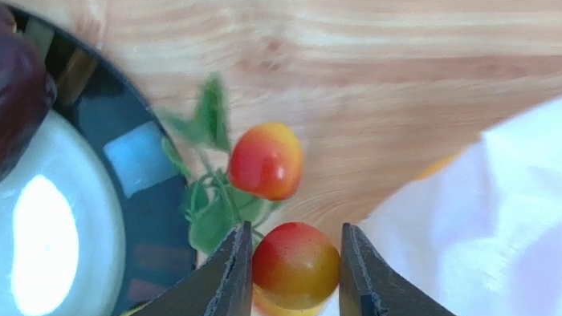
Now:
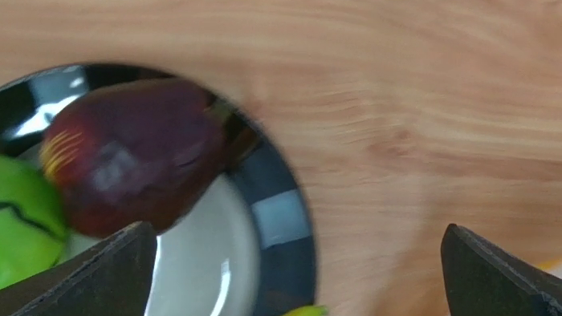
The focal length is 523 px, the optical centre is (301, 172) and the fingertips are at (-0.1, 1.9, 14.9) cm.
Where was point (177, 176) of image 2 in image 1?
out of view
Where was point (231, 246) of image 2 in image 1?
[82, 198]
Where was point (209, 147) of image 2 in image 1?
[20, 76]
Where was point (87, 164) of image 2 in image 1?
out of view
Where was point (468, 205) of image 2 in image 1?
[357, 117]
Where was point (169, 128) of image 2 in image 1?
out of view
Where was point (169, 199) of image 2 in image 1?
out of view
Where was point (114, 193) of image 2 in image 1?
out of view
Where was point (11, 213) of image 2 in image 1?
out of view
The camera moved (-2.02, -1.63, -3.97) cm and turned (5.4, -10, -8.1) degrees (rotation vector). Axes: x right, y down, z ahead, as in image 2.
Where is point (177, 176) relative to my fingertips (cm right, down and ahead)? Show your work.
Match in image 1: out of view, so can't triangulate
Estimated depth ~ 22.6 cm
Right of the camera = (x - centre x) * depth / focal length = (177 - 301) * 22.6 / 523 = -5.4 cm
Down from the camera = (y - centre y) * depth / focal length = (176 - 172) * 22.6 / 523 = 0.2 cm
From the fingertips = (right, down, depth) - fingertips = (-5.4, 0.2, 22.6) - (-0.1, 1.9, 14.9) = (-5.3, -1.7, 7.7) cm
Would the fingertips close on that exact spot? no
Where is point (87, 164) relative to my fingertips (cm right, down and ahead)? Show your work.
Match in image 1: out of view, so can't triangulate
Estimated depth ~ 22.1 cm
Right of the camera = (x - centre x) * depth / focal length = (87 - 301) * 22.1 / 523 = -9.0 cm
Down from the camera = (y - centre y) * depth / focal length = (164 - 172) * 22.1 / 523 = -0.3 cm
From the fingertips = (right, down, depth) - fingertips = (-9.0, -0.3, 22.1) - (-0.1, 1.9, 14.9) = (-8.9, -2.2, 7.2) cm
Would the fingertips close on that exact spot? no
